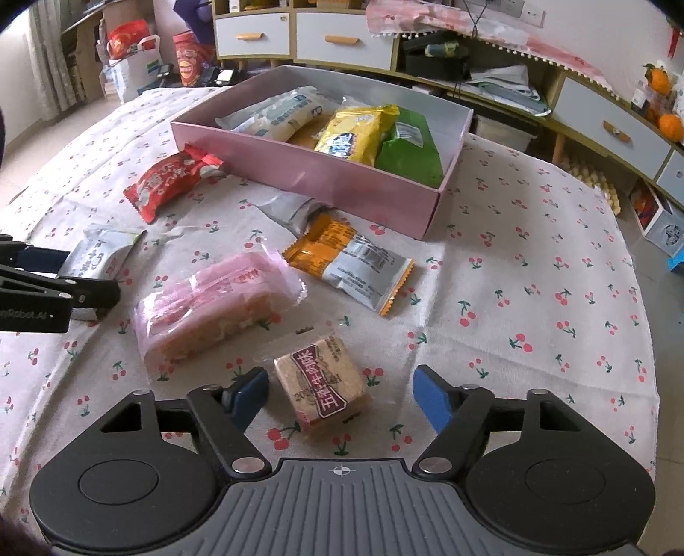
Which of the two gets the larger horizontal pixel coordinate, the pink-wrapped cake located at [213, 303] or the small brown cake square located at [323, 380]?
the small brown cake square
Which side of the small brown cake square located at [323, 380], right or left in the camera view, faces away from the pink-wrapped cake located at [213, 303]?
right
